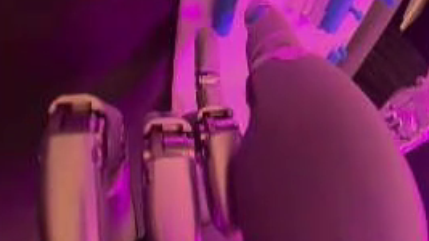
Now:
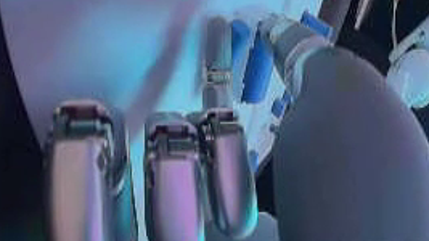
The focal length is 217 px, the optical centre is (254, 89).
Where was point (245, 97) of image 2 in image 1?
[323, 23]
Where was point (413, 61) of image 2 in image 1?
out of view
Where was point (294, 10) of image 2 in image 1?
out of view
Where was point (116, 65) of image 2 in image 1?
out of view
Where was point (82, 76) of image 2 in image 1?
out of view
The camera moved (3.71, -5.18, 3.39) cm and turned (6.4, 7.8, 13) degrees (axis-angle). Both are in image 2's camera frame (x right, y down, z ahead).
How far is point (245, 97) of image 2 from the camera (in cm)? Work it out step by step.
In image 1: (323, 23)
Lens distortion: too large to triangulate
Depth by eye ~ 19.7 cm
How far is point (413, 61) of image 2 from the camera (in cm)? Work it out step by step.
In image 1: out of view, so can't triangulate
Depth by eye ~ 33.9 cm
